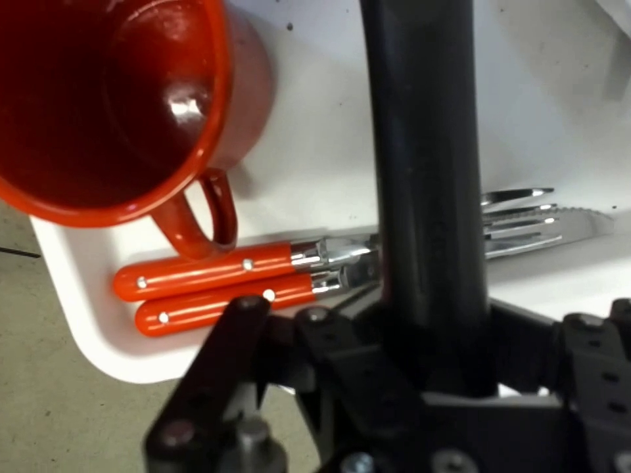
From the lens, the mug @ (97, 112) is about 21cm away.
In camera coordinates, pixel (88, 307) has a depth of 22cm.
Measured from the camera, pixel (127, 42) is 21cm away.
